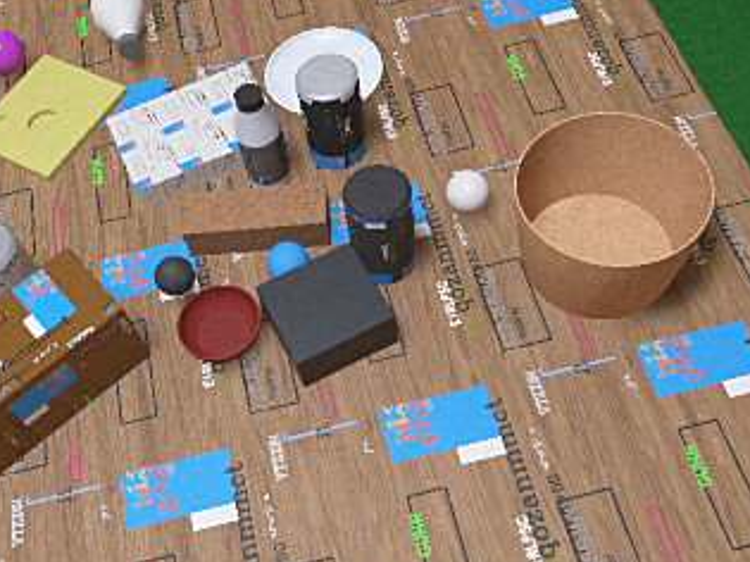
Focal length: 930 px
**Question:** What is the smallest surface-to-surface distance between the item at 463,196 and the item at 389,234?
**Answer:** 5 cm

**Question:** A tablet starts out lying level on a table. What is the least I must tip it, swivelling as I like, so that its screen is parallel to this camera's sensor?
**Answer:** 32°

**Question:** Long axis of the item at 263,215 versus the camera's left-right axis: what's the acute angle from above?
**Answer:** 2°

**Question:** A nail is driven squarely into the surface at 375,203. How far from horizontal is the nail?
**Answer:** 88°

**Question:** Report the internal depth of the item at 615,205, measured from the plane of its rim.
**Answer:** 11 cm

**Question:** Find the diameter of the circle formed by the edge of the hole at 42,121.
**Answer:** 4 cm

